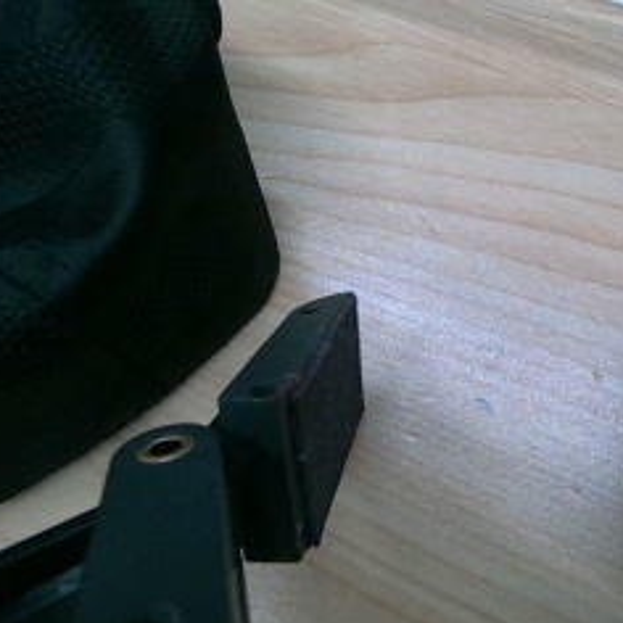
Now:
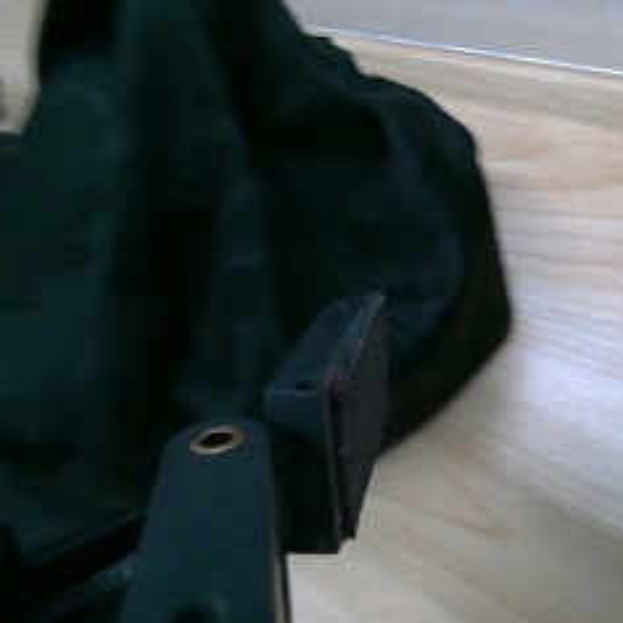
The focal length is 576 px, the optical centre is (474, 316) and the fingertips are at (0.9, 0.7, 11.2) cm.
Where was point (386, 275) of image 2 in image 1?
[6, 192]
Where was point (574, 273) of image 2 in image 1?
[371, 211]
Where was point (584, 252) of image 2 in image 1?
[389, 183]
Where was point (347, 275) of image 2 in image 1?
out of view
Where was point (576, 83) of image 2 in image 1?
out of view
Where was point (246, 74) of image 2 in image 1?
out of view
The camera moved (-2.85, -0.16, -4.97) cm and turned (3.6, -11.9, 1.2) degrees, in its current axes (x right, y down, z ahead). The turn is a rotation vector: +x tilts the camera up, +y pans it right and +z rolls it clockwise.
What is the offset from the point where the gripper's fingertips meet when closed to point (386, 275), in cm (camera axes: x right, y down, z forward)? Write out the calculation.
In image 1: (6, 192)
Lens distortion: small
Without the rotation = (6, 192) rotated by (-3.6, 11.9, -1.2) degrees = (180, 250)
Shift in x = 180 - 386 = -206 px
Pixels from centre = 180 - 474 = -294 px
Depth = (focal length * move right - pixels from centre * move ahead) / shift = (576 * (-2.85) - (-294) * (-4.97)) / (-206) = (-1641.6 - 1461.18) / (-206) = -3102.78 / (-206) = 15.1 cm
Right of the camera = (x - centre x) * depth / focal length = (386 - 474) * 15.1 / 576 = -2.3 cm
Down from the camera = (y - centre y) * depth / focal length = (275 - 316) * 15.1 / 576 = -1.1 cm
From the fingertips = (right, down, depth) - fingertips = (-2.3, -1.1, 15.1) - (0.9, 0.7, 11.2) = (-3.2, -1.8, 3.9) cm
Would the fingertips close on that exact spot? no
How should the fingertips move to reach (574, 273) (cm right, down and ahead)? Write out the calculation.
In image 1: (371, 211)
Lens distortion: small
Without the rotation = (371, 211) rotated by (-3.6, 11.9, -1.2) degrees = (490, 250)
Shift in x = 490 - 574 = -84 px
Pixels from centre = 490 - 474 = 16 px
Depth = (focal length * move right - pixels from centre * move ahead) / shift = (576 * (-2.85) - 16 * (-4.97)) / (-84) = (-1641.6 - (-79.52)) / (-84) = -1562.08 / (-84) = 18.6 cm
Right of the camera = (x - centre x) * depth / focal length = (574 - 474) * 18.6 / 576 = 3.2 cm
Down from the camera = (y - centre y) * depth / focal length = (273 - 316) * 18.6 / 576 = -1.4 cm
From the fingertips = (right, down, depth) - fingertips = (3.2, -1.4, 18.6) - (0.9, 0.7, 11.2) = (2.3, -2.1, 7.4) cm
Would the fingertips close on that exact spot? no
